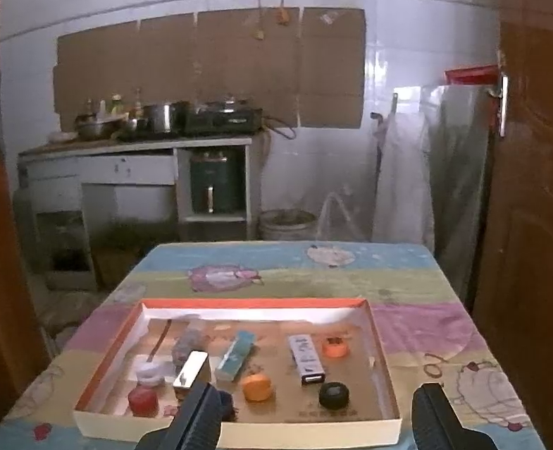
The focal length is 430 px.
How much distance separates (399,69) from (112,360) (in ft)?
7.101

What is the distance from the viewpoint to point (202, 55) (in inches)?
88.43

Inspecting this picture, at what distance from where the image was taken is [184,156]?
1934 millimetres

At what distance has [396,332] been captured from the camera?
52.5cm

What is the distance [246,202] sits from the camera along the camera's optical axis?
1975mm

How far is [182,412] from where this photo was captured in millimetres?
100

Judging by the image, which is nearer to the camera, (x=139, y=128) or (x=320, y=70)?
(x=139, y=128)

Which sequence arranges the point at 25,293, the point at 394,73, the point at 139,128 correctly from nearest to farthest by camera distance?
the point at 25,293, the point at 139,128, the point at 394,73

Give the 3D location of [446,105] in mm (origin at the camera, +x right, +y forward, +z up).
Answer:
(817, 1977, 608)

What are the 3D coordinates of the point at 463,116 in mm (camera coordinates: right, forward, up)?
(751, 1637, 463)

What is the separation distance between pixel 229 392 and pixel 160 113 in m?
1.745

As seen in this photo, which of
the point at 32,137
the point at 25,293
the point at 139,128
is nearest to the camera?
the point at 25,293

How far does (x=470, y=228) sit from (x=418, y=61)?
1.110 meters

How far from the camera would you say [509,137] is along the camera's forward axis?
1.064 metres

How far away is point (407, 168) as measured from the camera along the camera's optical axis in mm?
1587

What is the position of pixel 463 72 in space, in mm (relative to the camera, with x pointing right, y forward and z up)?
(791, 1690, 686)

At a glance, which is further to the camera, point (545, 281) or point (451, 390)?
point (545, 281)

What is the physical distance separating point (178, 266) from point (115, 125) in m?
1.460

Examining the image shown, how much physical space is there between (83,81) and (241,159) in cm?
120.6

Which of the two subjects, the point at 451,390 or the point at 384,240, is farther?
the point at 384,240

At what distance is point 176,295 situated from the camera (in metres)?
0.647

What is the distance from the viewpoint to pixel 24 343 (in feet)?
1.430

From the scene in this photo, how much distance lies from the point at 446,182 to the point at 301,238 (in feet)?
2.362
